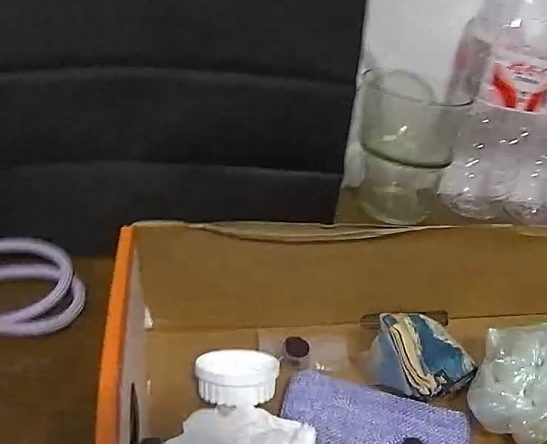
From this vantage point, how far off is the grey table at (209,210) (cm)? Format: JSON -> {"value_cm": null}
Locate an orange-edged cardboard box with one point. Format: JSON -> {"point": [121, 335]}
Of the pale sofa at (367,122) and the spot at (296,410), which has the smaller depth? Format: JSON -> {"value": null}
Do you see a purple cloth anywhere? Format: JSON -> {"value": true}
